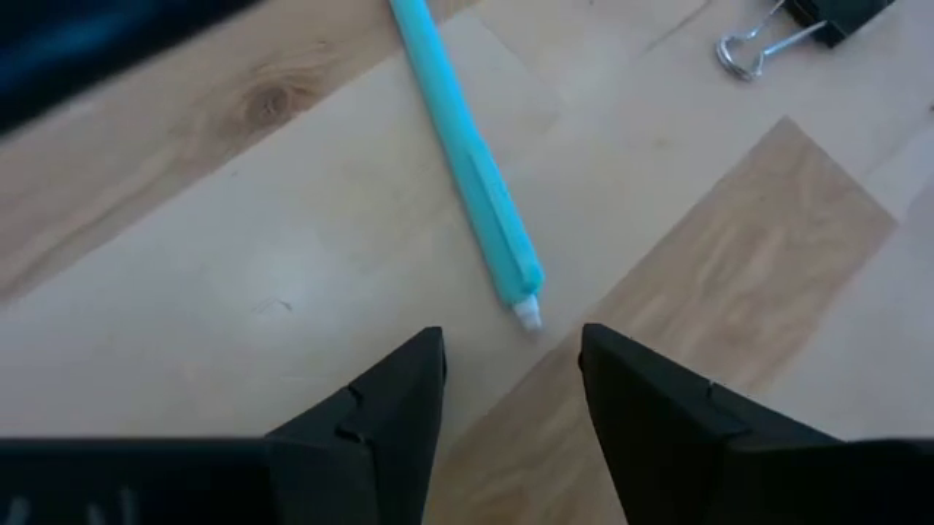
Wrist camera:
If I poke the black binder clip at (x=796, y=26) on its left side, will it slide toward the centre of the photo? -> No.
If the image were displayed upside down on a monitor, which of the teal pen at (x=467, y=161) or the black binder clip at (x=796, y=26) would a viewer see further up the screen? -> The teal pen.
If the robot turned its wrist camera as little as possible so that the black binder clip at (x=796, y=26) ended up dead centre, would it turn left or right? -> Right.
